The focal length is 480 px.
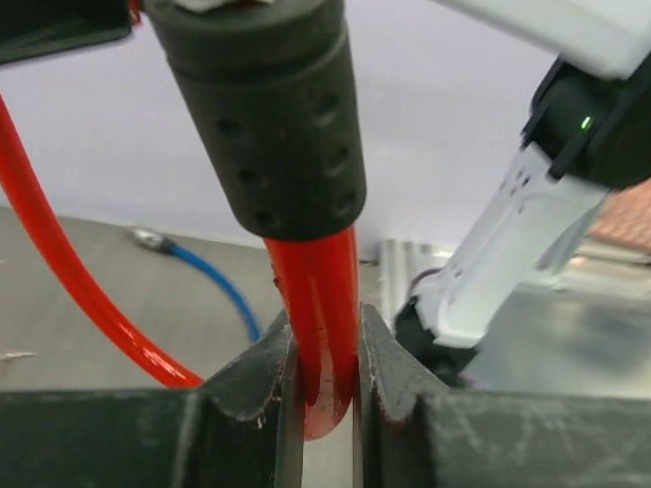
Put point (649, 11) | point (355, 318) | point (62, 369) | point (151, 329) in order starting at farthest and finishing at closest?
1. point (151, 329)
2. point (62, 369)
3. point (649, 11)
4. point (355, 318)

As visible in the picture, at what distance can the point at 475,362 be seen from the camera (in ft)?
2.090

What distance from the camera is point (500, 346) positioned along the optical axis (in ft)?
2.181

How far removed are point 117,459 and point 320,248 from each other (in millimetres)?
43

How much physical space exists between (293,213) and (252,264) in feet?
2.229

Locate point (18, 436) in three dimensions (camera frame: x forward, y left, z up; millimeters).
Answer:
(33, 21, -13)

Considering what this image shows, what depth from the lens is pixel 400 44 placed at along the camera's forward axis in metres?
0.624

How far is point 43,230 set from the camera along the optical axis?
0.629 feet

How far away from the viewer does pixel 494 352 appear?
65.3cm

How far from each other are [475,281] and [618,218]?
59.9cm

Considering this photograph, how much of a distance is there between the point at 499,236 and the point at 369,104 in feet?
1.148

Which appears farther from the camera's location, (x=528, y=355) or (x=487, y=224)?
(x=528, y=355)

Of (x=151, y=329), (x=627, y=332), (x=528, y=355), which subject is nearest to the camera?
(x=151, y=329)

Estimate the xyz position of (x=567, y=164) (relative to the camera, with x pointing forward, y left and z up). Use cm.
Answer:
(33.3, -17.0, 5.6)

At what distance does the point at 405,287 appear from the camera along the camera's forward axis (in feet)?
2.414

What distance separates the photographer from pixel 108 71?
2.194ft

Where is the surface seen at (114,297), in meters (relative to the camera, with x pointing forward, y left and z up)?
(0.646, 0.285, -0.073)

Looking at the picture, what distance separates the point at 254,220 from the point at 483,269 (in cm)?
37.8

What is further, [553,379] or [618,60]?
[553,379]

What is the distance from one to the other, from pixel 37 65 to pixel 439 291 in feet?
2.055

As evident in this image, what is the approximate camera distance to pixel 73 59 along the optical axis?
0.661 metres

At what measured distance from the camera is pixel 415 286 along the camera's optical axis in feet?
1.724

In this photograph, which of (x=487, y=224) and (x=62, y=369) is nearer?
(x=487, y=224)
